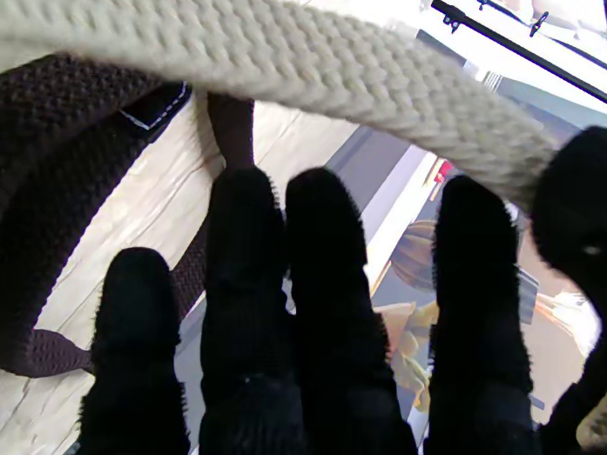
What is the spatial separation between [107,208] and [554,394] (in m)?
0.484

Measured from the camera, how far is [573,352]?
53.9 cm

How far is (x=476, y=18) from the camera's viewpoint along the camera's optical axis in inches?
39.18

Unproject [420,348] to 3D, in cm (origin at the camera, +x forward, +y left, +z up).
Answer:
(50.5, -12.8, -13.2)

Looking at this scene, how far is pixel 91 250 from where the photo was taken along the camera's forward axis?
0.865 ft

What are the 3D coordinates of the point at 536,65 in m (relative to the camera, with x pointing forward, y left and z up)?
(0.946, -0.479, 0.333)

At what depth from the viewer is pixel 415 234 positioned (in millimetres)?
643

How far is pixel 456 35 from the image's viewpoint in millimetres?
1002

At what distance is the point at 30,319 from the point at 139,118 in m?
0.089

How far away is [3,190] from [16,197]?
0.86 inches

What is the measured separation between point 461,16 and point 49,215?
1013mm

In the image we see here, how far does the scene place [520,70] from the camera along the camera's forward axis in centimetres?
96.7

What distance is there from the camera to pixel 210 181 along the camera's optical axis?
0.361 m

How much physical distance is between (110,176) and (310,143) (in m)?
0.417

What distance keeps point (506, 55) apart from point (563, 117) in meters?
0.175

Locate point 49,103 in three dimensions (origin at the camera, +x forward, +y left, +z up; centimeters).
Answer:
(15.2, 7.6, 3.7)

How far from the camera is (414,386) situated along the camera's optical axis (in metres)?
0.471

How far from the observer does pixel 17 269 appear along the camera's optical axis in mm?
180
